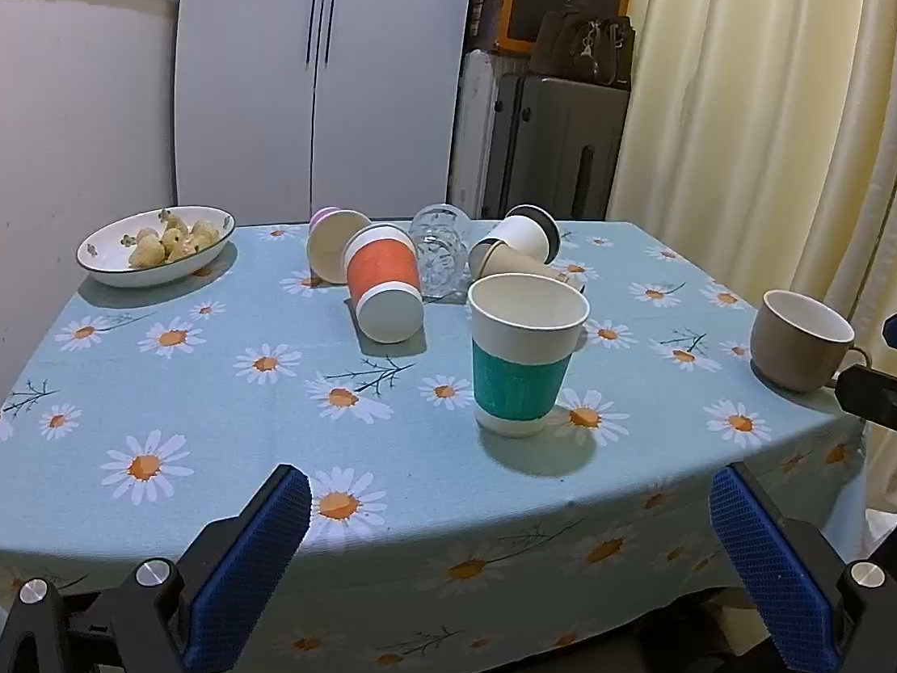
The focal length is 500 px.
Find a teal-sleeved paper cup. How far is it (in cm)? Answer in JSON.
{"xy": [526, 387], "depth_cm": 30.4}
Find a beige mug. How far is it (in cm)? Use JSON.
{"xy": [800, 342], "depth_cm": 38.8}
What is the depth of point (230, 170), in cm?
145.2
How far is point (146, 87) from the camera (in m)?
1.05
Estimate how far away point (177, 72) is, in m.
1.20
